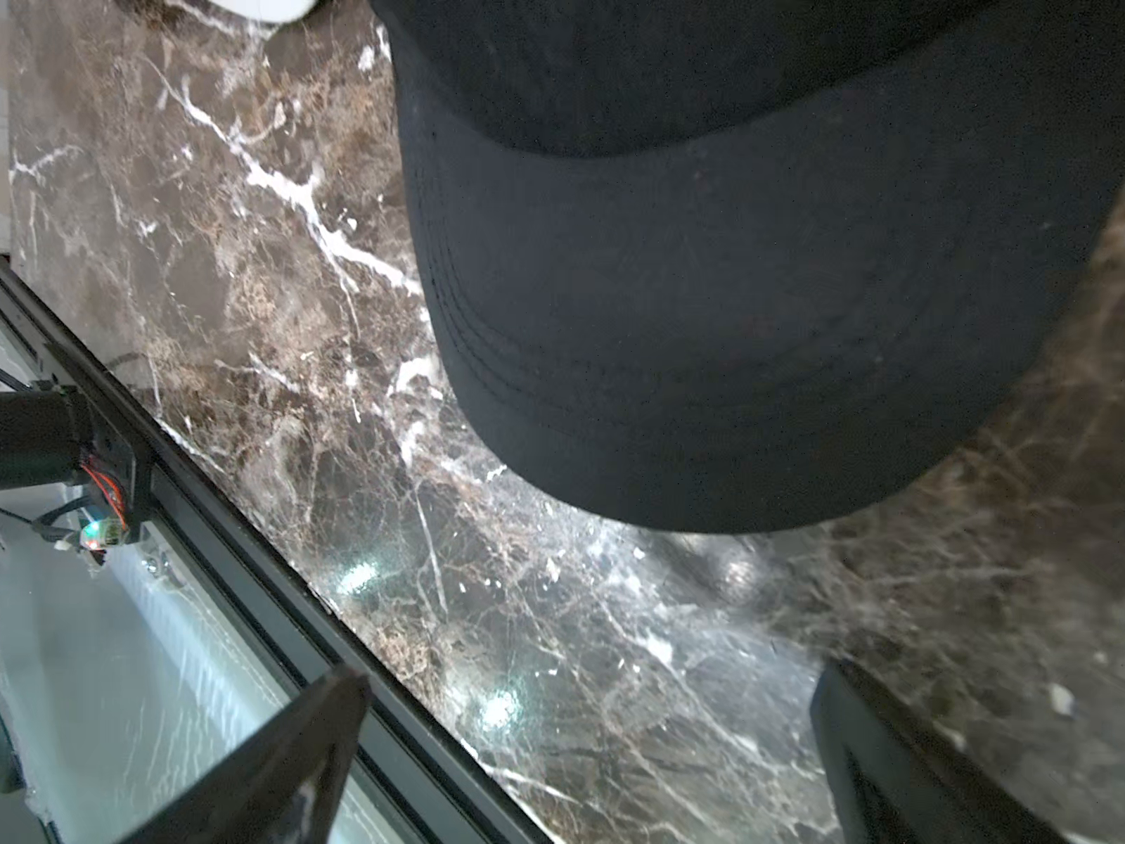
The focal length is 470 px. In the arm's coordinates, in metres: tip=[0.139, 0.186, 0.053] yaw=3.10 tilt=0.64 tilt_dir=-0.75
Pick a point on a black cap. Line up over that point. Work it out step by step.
Black cap: at (644, 238)
Going straight down, the gripper lands at: (676, 598)
Error right in the image ≈ -0.005 m
Error up in the image ≈ 0.091 m
Image right, in the arm's axes = (cos(yaw), sin(yaw)) = (cos(3.10), sin(3.10)) = (-0.999, 0.042)
Image up, in the arm's axes = (-sin(yaw), cos(yaw)) = (-0.042, -0.999)
Move = error right · image right + error up · image up = -0.005 · (-0.999, 0.042) + 0.091 · (-0.042, -0.999) = (0.001, -0.091) m
Target = tip + move = (0.139, 0.186) + (0.001, -0.091) = (0.140, 0.095) m
Distance to move = √(0.001² + (-0.091)²) = 0.091 m
Lined up already (within 0.02 m)? 0.091 ≥ 0.02, so no
